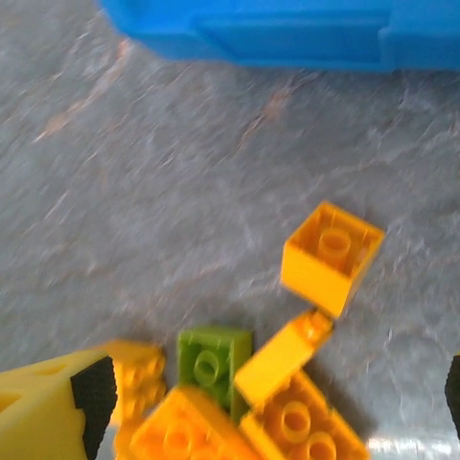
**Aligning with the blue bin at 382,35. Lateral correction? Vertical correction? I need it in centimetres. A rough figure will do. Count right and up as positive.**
[+3, +8]

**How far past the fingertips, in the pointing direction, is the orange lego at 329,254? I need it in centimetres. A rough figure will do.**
6

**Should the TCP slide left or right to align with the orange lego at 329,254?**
right

